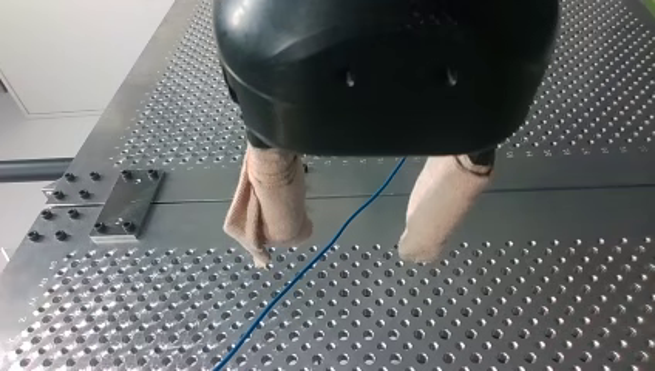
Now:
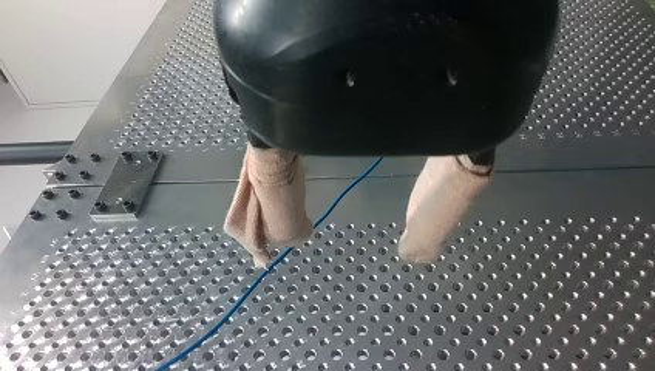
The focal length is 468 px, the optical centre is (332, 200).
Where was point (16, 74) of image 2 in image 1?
[15, 84]
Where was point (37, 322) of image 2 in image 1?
[36, 349]
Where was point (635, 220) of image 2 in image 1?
[646, 241]
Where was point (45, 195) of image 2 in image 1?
[44, 215]
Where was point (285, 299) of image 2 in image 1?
[289, 325]
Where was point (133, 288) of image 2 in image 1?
[134, 313]
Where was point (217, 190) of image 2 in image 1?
[218, 209]
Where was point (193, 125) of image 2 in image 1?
[195, 142]
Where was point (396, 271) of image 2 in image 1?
[402, 296]
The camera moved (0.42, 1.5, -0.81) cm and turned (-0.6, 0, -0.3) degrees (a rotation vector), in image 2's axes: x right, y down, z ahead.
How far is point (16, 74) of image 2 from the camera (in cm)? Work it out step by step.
Same point in image 1: (15, 84)
Lens distortion: small
Corrected for the turn = (15, 84) rotated by (0.6, 0, 0.3) degrees = (15, 77)
Parallax in y = 77 - 74 = 3 px, too small to triangulate
Depth: about 184.2 cm
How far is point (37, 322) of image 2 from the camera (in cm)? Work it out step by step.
Same point in image 1: (36, 349)
Lens distortion: small
Corrected for the turn = (36, 349) rotated by (0.6, 0, 0.3) degrees = (36, 342)
Parallax in y = 342 - 322 = 20 px
Pixels from centre = 342 - 200 = 142 px
Depth = (focal length * move down - pixels from centre * move ahead) / parallax = (468 * 1.5 - 142 * (-0.81)) / 20 = (702 - (-115.02)) / 20 = 817.02 / 20 = 40.9 cm
